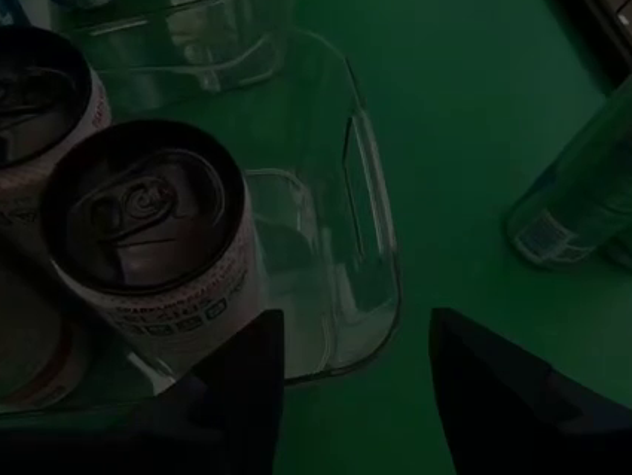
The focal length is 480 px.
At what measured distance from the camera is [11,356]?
183 millimetres

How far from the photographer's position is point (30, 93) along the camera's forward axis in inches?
5.65

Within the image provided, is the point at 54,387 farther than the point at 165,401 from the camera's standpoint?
Yes

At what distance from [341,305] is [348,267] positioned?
26 millimetres

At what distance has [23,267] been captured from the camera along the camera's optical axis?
7.08 inches

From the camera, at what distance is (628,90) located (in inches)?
8.37

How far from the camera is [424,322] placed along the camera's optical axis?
28.7 cm

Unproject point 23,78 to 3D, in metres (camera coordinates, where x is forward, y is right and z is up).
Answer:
(0.146, -0.091, 0.049)

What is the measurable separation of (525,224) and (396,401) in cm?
13.1

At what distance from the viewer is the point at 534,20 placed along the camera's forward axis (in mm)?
417

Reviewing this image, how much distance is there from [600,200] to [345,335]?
0.148 meters

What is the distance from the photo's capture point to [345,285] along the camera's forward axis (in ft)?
0.950

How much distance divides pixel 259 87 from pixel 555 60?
241 mm

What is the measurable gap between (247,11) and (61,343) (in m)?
0.296

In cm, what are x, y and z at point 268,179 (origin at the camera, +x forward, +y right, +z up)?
(32.1, -3.2, 3.9)

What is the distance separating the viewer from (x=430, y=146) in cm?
34.6

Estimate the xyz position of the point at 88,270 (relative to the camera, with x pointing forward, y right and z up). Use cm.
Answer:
(12.0, -5.8, -0.8)

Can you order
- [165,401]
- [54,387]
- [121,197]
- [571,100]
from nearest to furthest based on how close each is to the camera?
1. [165,401]
2. [121,197]
3. [54,387]
4. [571,100]

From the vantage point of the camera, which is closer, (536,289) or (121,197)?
(121,197)

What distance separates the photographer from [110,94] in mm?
342

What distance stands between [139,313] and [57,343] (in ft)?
0.402

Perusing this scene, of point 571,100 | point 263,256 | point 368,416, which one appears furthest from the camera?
point 571,100
